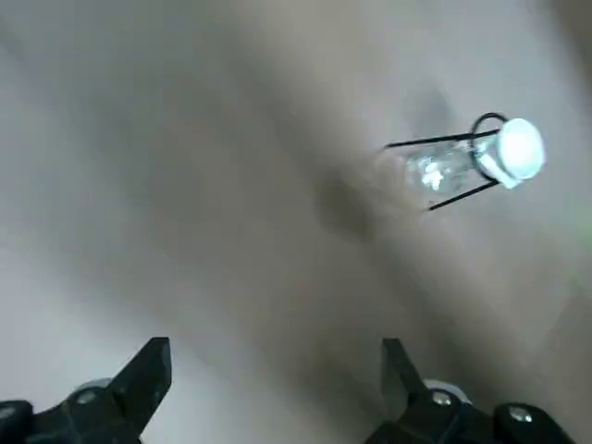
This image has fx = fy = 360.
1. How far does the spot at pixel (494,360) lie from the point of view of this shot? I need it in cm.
57.8
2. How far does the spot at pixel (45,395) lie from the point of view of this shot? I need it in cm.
34.0
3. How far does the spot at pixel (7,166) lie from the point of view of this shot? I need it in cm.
33.5
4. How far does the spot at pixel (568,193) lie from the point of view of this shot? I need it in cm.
67.1
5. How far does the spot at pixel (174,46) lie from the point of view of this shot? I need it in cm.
39.9
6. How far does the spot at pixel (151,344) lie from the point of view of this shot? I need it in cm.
13.0
